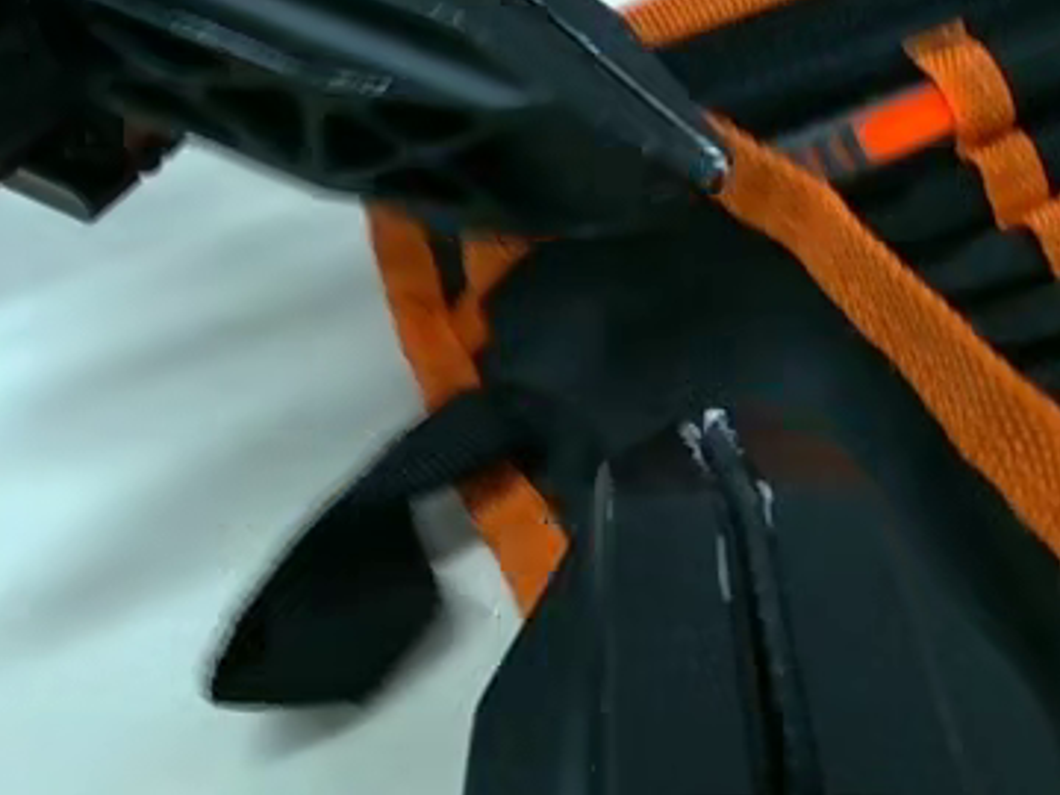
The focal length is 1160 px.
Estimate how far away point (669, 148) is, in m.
0.117
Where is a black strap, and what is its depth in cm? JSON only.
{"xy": [348, 602], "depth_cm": 14.2}
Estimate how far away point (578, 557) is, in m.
0.072
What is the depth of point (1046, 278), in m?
0.171
